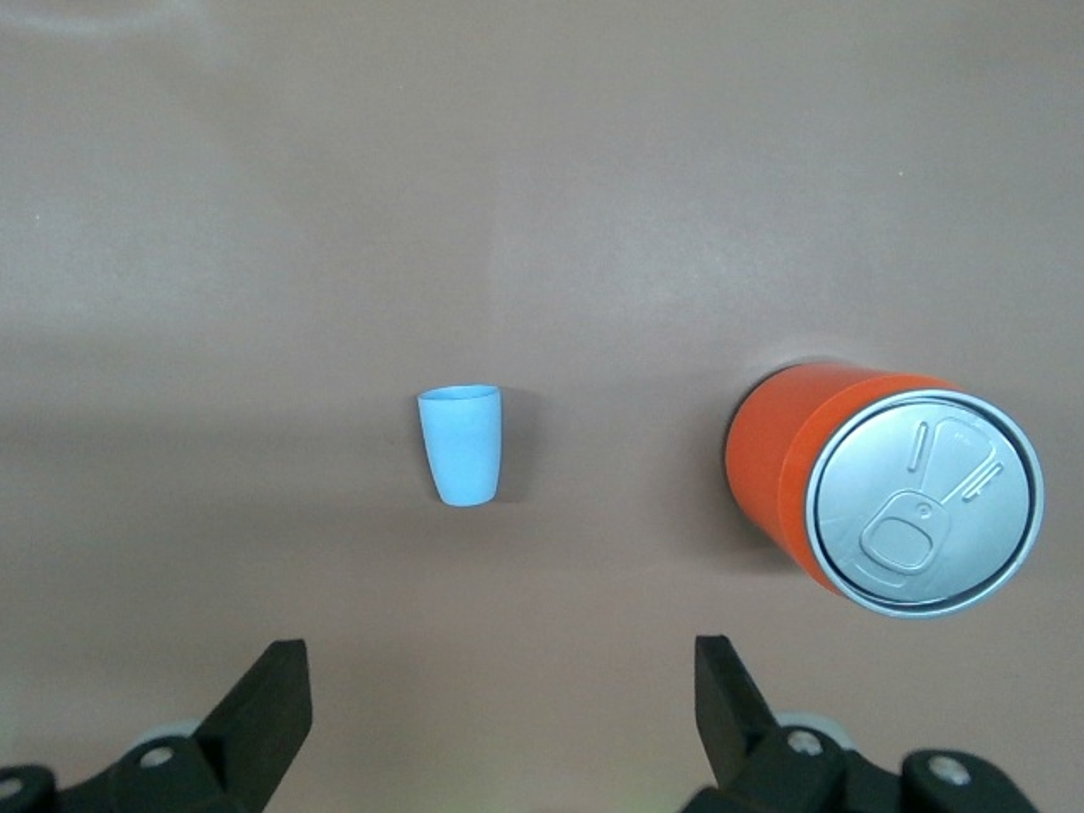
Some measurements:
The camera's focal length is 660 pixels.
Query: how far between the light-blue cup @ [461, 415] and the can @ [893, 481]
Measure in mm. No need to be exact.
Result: 348mm
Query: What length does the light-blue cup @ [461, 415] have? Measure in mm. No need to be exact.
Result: 119mm
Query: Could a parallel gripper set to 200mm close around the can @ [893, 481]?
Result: Yes
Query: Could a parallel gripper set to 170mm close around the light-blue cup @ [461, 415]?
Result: Yes
